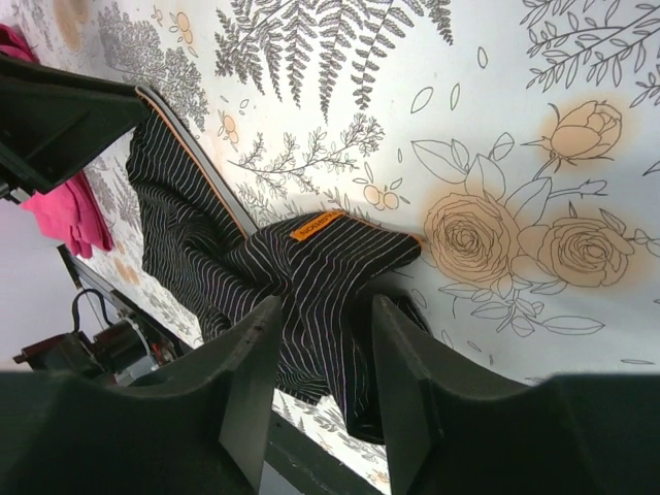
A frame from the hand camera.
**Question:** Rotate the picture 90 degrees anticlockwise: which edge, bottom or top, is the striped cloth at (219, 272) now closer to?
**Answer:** Bottom

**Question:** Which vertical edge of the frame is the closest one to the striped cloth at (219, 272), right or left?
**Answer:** Left

